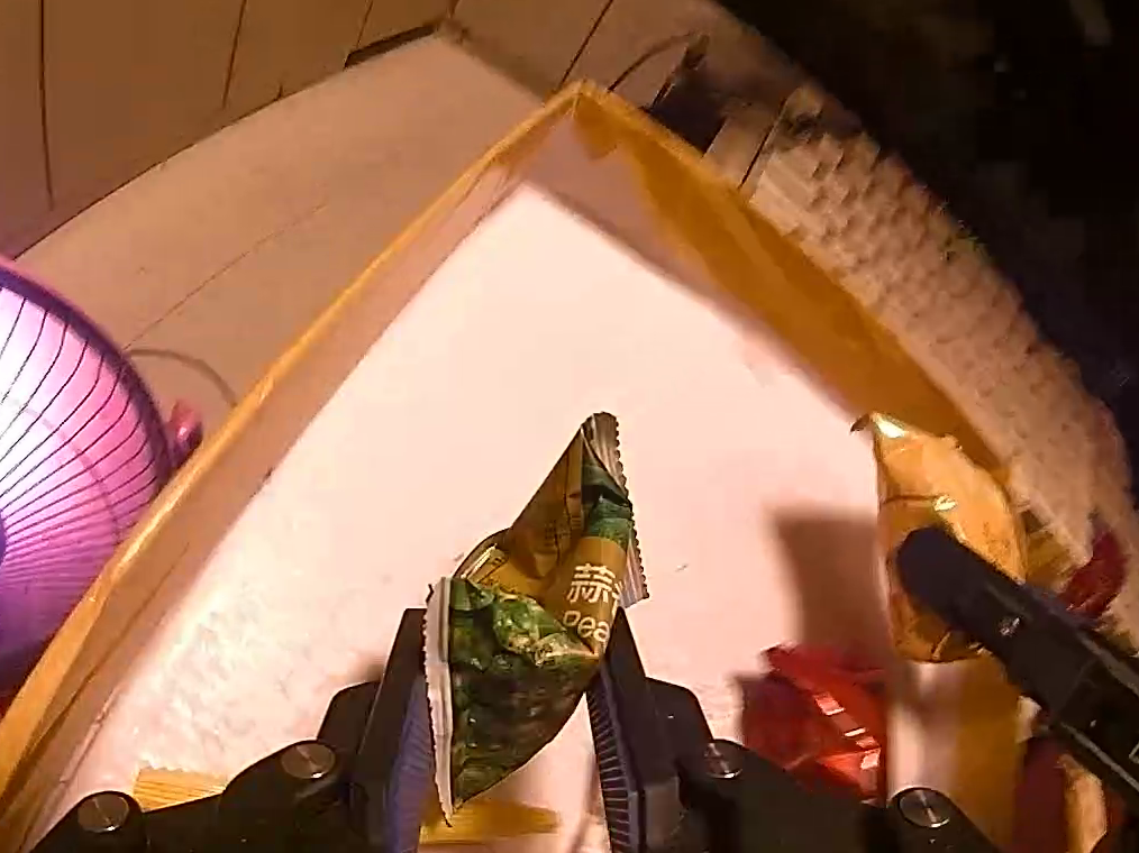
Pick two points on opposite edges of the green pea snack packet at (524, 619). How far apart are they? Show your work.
Real span ~ 5.6 cm
Edges: (439, 759), (622, 460)
Span in pixels = sqrt((622 - 439)**2 + (759 - 460)**2) = 351 px
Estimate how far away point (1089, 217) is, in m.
0.27
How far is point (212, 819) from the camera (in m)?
0.07
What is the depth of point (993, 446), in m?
0.24
